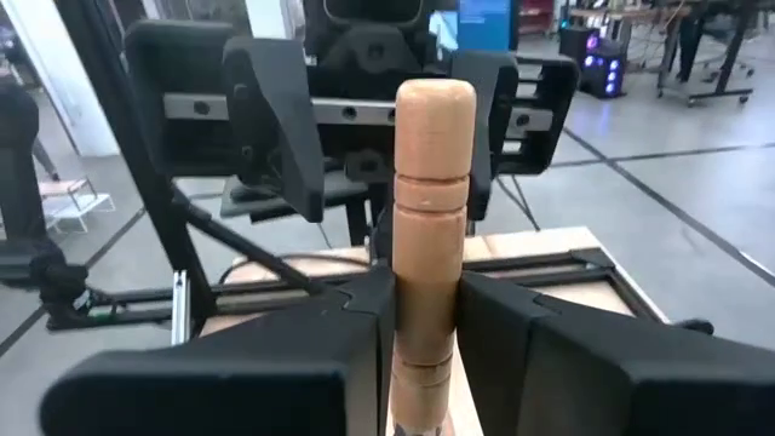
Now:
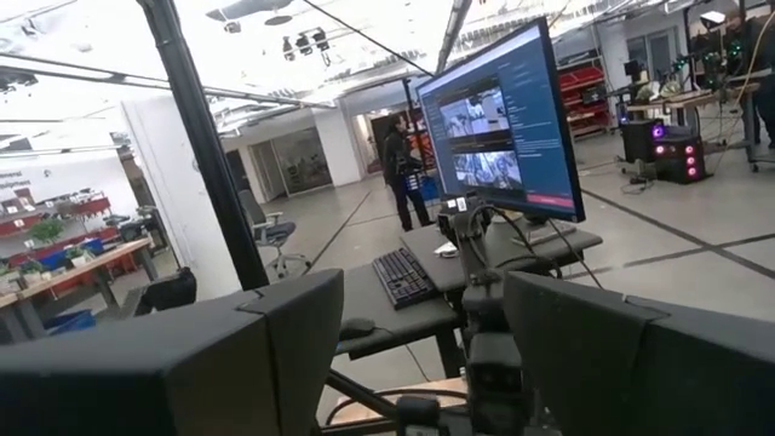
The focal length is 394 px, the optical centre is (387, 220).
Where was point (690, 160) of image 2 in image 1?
[611, 76]
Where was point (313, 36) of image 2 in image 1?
out of view
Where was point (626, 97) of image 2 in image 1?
[572, 1]
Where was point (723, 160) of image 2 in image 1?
[638, 82]
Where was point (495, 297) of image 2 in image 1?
hidden
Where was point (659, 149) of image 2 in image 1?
[588, 61]
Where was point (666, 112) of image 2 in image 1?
[605, 22]
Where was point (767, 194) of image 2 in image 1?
[662, 119]
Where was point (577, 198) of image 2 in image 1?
hidden
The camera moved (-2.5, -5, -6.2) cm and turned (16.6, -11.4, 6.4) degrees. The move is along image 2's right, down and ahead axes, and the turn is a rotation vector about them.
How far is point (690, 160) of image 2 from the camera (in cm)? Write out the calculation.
Same point in image 1: (611, 76)
Lens distortion: small
Corrected for the turn = (611, 76) rotated by (-16.6, 11.4, -6.4) degrees = (693, 156)
Disparity in y = 156 - 160 = -4 px, too small to triangulate
Depth by eye ~ 432.4 cm
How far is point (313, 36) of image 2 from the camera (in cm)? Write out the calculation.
Same point in image 1: out of view, so can't triangulate
Depth by eye ~ 471.7 cm
